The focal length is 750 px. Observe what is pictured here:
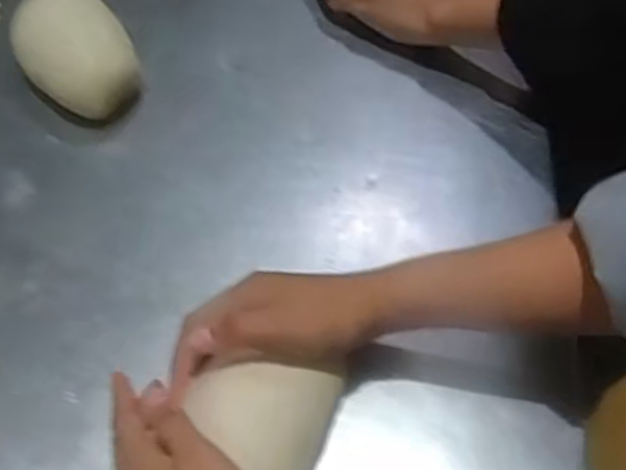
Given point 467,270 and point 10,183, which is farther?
point 10,183

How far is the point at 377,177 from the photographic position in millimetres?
595

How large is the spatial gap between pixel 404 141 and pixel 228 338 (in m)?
0.258

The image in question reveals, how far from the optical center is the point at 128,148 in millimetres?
614

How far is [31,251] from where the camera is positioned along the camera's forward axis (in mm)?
559

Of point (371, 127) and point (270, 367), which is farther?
point (371, 127)

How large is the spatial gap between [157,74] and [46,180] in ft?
0.447

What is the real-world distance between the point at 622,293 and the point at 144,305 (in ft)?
1.038

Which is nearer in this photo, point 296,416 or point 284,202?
point 296,416

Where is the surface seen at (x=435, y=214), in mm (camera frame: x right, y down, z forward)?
(92, -15, 567)

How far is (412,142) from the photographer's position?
613 mm

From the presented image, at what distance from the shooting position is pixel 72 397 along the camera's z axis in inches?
19.39

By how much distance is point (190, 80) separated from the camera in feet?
2.133

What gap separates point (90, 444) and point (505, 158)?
1.231ft

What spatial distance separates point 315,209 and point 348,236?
0.109 feet

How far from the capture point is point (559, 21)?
57.8 cm

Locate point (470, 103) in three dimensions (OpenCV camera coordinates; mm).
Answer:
(130, -109, 635)

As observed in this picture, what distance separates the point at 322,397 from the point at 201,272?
15.5cm

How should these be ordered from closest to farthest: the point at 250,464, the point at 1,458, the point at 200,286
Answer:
the point at 250,464 < the point at 1,458 < the point at 200,286

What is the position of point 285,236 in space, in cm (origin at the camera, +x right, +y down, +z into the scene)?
(-2.1, 0.1, 56.7)

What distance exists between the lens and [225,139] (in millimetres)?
623

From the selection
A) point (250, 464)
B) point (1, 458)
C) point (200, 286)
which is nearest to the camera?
point (250, 464)

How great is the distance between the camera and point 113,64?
0.595 meters
